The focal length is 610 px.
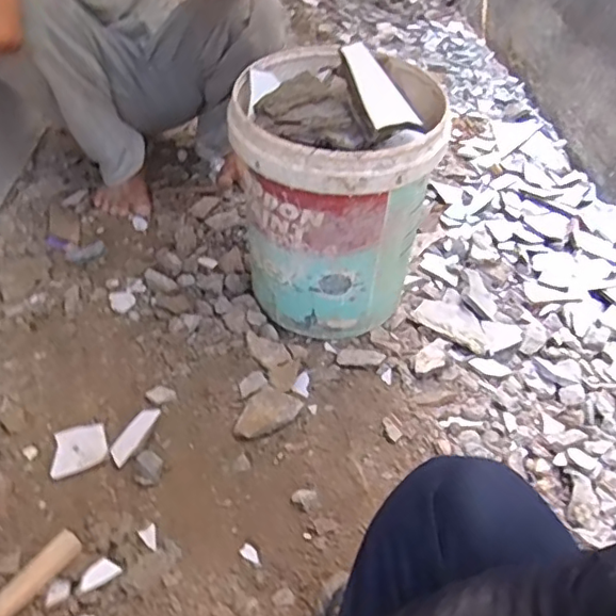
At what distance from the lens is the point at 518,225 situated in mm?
1280

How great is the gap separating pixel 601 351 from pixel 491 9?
140.0 cm

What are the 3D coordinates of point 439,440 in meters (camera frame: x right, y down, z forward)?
(0.193, 0.194, 0.890)

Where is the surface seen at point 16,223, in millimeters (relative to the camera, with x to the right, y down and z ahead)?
(-534, -155, 1112)

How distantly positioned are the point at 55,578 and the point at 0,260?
22.65 inches

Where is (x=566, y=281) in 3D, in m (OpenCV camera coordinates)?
(0.496, -0.050, 1.166)

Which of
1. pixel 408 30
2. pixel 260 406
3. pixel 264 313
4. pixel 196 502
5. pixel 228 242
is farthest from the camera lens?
pixel 408 30

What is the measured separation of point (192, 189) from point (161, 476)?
64.1 centimetres

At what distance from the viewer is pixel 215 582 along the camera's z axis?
0.717 m

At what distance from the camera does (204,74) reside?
108.6 cm

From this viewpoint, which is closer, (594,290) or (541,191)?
(594,290)

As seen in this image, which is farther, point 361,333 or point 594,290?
point 594,290

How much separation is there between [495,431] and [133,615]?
21.96 inches

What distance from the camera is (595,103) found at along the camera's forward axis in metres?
1.349

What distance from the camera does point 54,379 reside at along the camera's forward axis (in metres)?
0.899

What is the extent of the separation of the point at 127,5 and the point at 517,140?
3.168 ft

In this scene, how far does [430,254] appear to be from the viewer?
1.170 m

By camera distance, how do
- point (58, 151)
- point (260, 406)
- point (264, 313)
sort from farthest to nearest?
point (58, 151)
point (264, 313)
point (260, 406)

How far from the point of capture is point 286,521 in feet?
2.563

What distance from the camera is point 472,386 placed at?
973mm

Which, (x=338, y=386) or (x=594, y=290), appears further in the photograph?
(x=594, y=290)

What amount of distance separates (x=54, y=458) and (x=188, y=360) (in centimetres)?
23.6

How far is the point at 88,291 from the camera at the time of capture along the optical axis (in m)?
1.025
